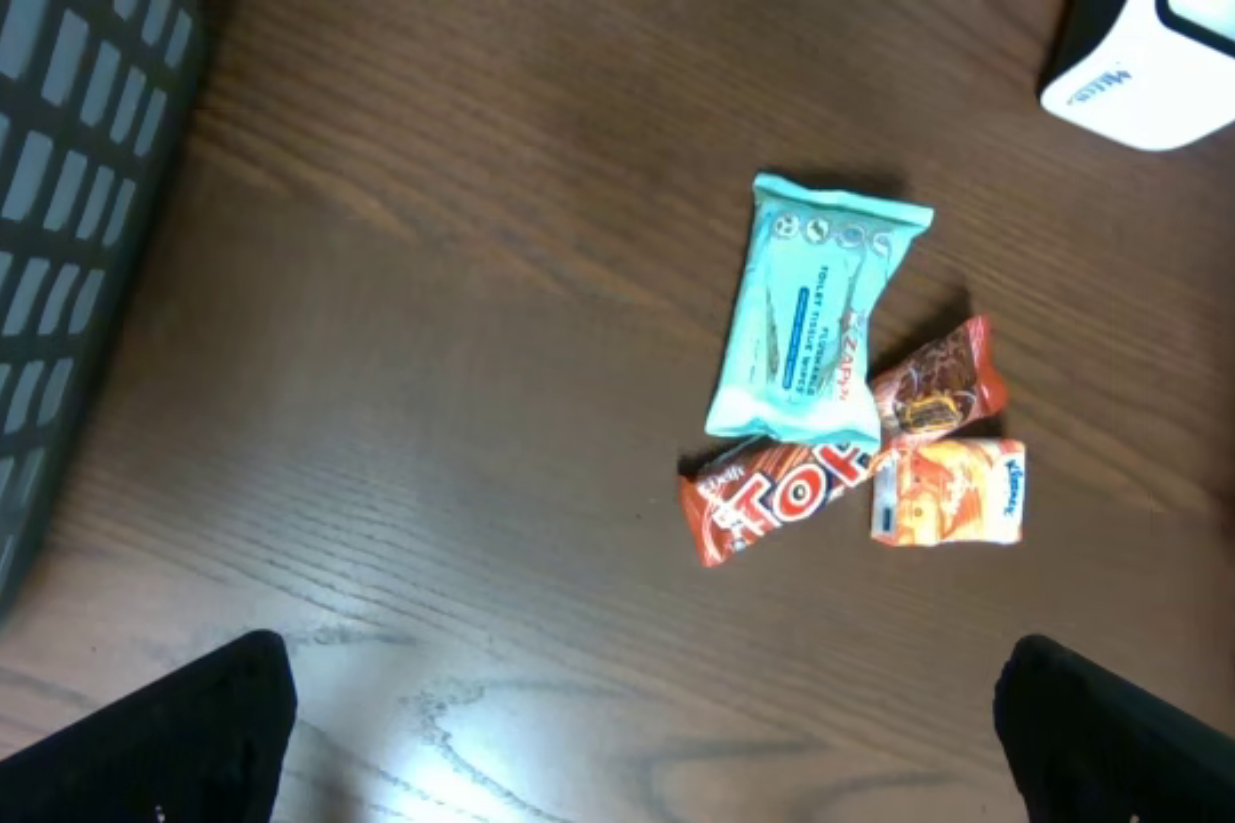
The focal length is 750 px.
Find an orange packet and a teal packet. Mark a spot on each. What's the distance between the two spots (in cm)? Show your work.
Orange packet: at (947, 481), depth ≈ 37.1 cm
Teal packet: at (831, 236), depth ≈ 34.6 cm
Offset in the image plane ≈ 13.3 cm
Depth offset = 37.1 − 34.6 = 2.5 cm
Straight-line distance = √(offset in the image plane² + depth offset²) = √(13.3² + 2.5²) = 13.5 cm
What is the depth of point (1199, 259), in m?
0.42
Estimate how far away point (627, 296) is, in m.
0.37
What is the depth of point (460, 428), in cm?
35.8
